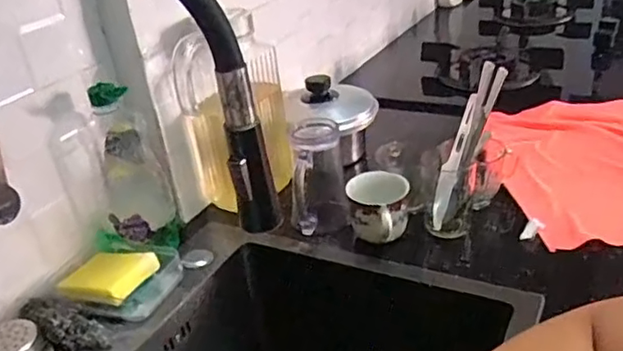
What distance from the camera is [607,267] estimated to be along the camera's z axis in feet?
2.169

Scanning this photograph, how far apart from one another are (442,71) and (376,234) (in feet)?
1.922

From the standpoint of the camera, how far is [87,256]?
69.9 centimetres

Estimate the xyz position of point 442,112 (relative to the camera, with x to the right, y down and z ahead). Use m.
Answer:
(0.233, -0.112, 1.052)

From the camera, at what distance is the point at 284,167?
817 mm

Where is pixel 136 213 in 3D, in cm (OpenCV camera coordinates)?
(-21.4, 4.7, 72.2)

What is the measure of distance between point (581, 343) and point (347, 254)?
380mm

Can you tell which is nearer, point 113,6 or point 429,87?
point 113,6

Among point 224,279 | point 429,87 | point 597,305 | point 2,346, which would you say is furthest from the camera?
point 429,87

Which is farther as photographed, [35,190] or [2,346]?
[35,190]

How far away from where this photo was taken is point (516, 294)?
1.995 feet

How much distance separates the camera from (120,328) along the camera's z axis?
2.029 feet

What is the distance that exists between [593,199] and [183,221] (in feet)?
1.743

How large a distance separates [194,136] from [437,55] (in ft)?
1.926

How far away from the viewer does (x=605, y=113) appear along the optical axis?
917 mm

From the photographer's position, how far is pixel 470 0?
5.458 ft

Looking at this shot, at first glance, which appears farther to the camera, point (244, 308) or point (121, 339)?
point (244, 308)

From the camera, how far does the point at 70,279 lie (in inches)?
25.97

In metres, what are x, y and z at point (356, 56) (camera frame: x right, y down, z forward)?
(0.098, -0.255, 1.272)

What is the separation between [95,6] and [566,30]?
1133 millimetres

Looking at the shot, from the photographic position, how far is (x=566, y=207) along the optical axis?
727 mm

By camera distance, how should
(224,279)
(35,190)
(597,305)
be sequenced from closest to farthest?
(597,305) → (35,190) → (224,279)

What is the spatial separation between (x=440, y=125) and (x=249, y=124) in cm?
65.1
